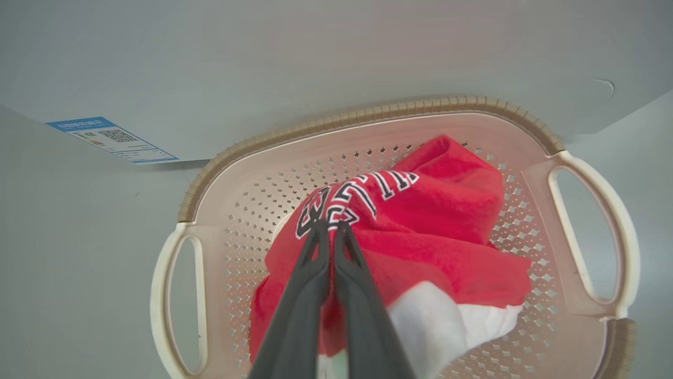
**Question:** Looking at this photo, what's the depth of the surface at [591, 181]?
**Answer:** Looks like 14.1 cm.

**Question:** Looking at this photo, what's the depth of the surface at [224, 177]?
**Answer:** Looks like 19.2 cm.

**Question:** Looking at this photo, what's the depth of the surface at [539, 160]?
**Answer:** Looks like 17.5 cm.

**Question:** Looking at this photo, what's the depth of the surface at [591, 181]?
**Answer:** Looks like 14.1 cm.

**Question:** Looking at this photo, what's the depth of the surface at [558, 165]?
**Answer:** Looks like 16.4 cm.

**Question:** Looking at this photo, what's the depth of the surface at [226, 137]?
**Answer:** Looks like 24.5 cm.

**Question:** How far from the camera would you say the surface at [523, 209] is?
**Answer:** Around 19.6 cm.

